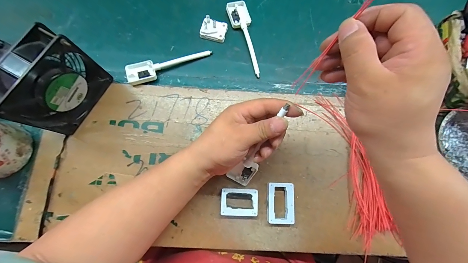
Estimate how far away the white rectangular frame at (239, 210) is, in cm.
31.9
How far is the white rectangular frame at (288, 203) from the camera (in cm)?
32.2
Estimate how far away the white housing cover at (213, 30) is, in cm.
38.7
